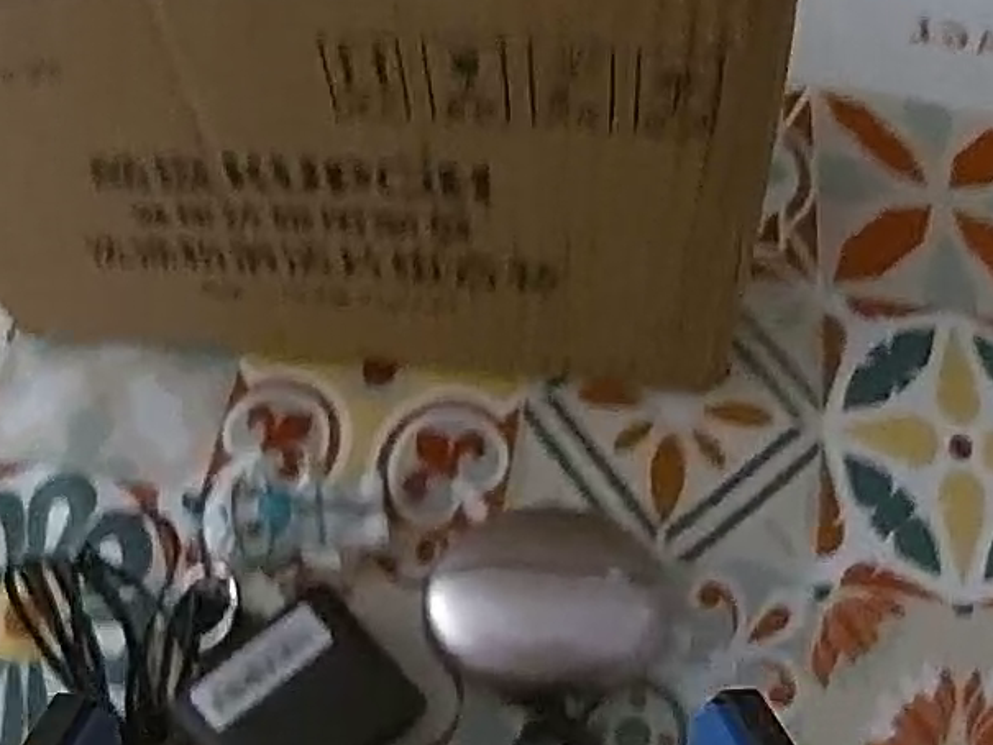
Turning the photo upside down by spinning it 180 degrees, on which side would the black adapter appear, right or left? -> right
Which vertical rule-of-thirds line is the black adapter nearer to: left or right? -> left
